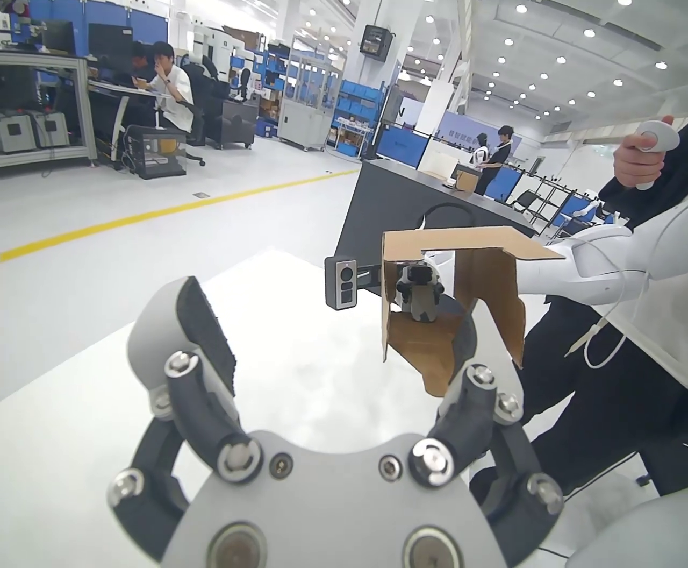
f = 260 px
Relative to the camera, the spot at pixel (234, 43) sits at a depth of 355 cm.
The camera's distance to the spot at pixel (363, 321) comes out to 59 cm.
The spot at pixel (270, 76) is at a depth of 590 cm.
Of the spot at pixel (257, 416) and the spot at pixel (425, 207), nearest the camera position is the spot at pixel (257, 416).
Between the spot at pixel (193, 265) and the spot at pixel (280, 12), the one that comes first in depth is the spot at pixel (193, 265).
